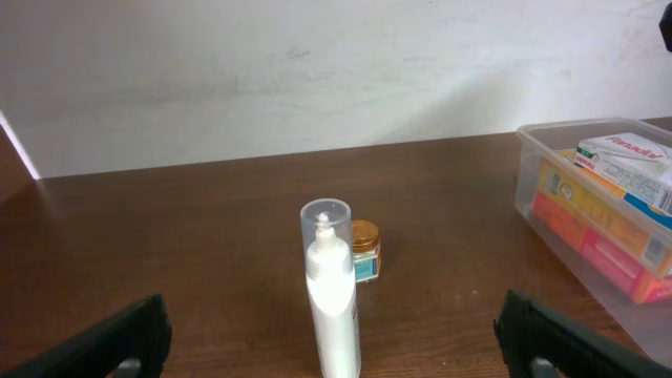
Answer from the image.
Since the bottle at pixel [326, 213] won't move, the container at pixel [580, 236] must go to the left in the image to meet it.
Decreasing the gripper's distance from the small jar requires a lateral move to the right.
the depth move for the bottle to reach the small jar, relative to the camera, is farther
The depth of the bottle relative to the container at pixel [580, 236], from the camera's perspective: closer.
